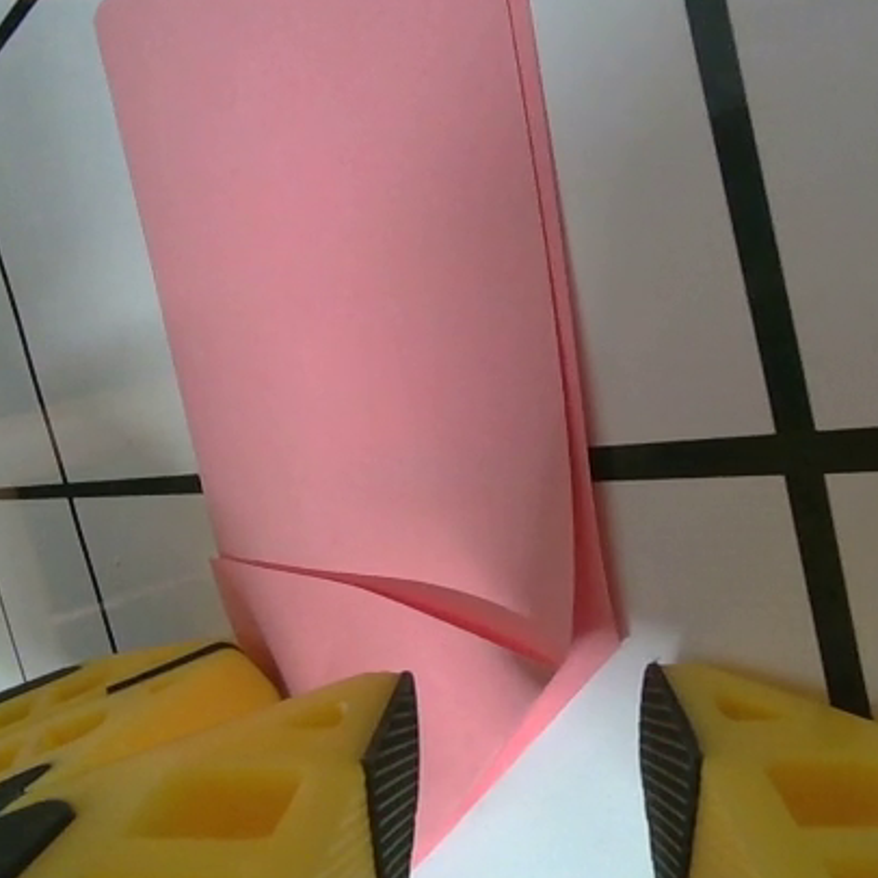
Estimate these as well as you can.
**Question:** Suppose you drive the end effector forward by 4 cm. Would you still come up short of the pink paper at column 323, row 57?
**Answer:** yes

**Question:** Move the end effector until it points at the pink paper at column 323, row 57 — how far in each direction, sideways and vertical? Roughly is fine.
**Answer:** left by 3 cm; up by 6 cm

